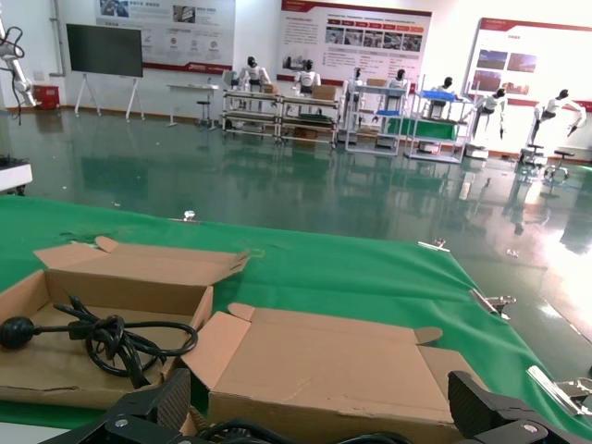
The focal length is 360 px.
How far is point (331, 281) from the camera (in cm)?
64.9
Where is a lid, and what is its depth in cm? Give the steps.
Pixel: (130, 261)
Edge pixels: (42, 249), (240, 271)
Apparent span = sqrt((240 - 42)^2 + (271 - 249)^2) = 199 px
Physical span ≈ 31.4 cm
Depth = focal length * physical span / apparent span = 360 * 31.4 / 199 = 56.8 cm
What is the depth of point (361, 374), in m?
0.391
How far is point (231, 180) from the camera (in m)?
3.894
